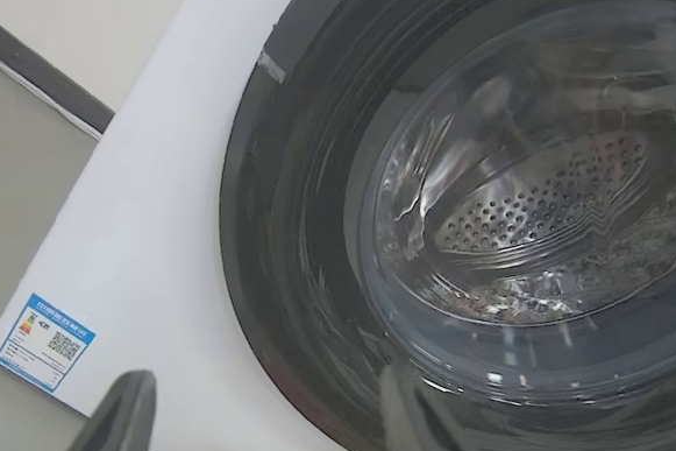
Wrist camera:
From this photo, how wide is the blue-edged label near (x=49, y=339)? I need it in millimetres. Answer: ~67 millimeters
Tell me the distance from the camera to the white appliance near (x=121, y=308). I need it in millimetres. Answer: ~516 millimeters
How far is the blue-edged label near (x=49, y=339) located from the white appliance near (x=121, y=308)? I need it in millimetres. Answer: ~95 millimeters
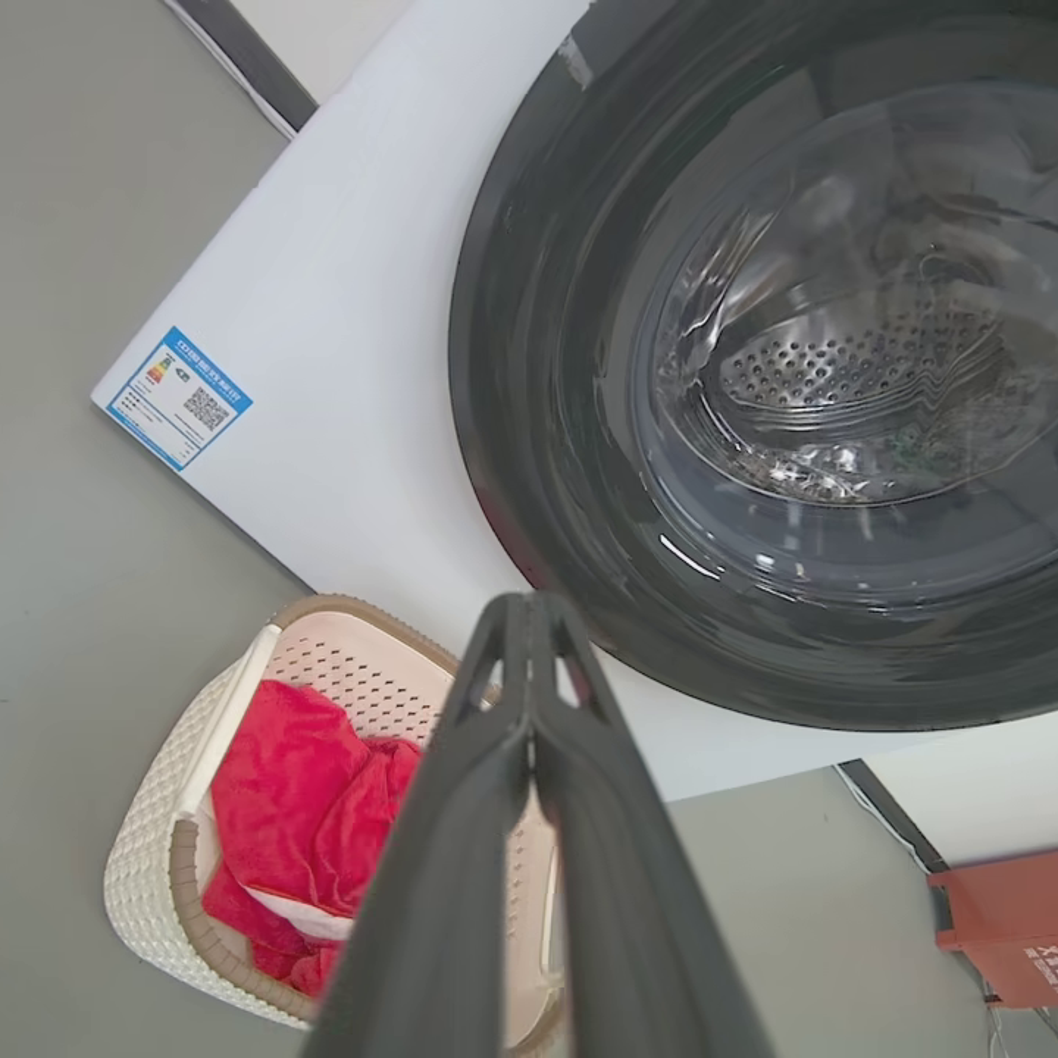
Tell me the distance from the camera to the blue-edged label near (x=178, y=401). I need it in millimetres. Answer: ~514 millimeters
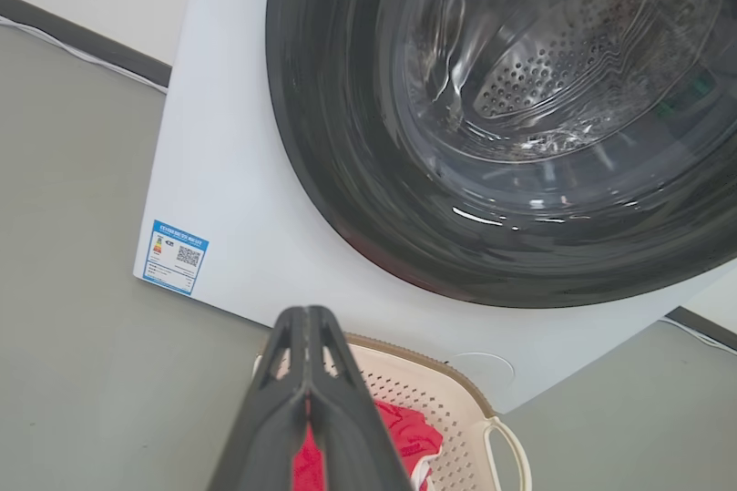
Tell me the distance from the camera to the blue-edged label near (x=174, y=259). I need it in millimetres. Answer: ~569 millimeters
